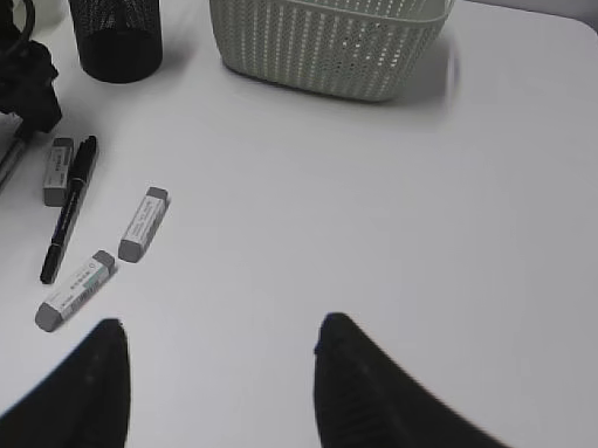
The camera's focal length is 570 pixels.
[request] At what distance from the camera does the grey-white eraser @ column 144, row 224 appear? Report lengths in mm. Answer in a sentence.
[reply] The grey-white eraser @ column 144, row 224 sits about 397 millimeters away.
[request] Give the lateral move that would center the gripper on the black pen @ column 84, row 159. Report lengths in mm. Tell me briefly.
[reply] From here, 100 millimeters left.
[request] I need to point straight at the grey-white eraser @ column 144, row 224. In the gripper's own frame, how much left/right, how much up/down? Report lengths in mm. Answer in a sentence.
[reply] Move 52 millimeters left and 79 millimeters down.
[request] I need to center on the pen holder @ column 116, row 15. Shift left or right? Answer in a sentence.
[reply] I'm going with left.
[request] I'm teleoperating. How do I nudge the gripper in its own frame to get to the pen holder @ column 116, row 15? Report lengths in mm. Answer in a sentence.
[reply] It's 78 millimeters left, 48 millimeters up and 389 millimeters forward.
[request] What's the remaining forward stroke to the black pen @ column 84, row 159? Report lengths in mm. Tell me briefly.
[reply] 322 millimeters from the fingertips.
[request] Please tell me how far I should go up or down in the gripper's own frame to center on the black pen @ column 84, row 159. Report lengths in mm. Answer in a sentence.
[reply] The gripper's vertical error to the black pen @ column 84, row 159, expressed in its own frame, is 48 millimeters down.
